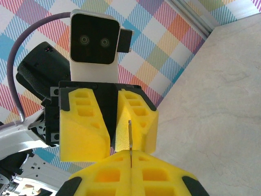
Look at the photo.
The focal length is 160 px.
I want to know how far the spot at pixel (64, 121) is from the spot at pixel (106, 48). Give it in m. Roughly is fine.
0.08 metres

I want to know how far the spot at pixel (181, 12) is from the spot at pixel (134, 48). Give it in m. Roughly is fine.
0.27 metres

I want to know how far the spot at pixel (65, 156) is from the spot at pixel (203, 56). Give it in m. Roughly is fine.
0.69 metres

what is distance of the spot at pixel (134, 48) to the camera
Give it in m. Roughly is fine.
0.73 metres

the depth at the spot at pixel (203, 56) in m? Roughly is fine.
0.66 metres

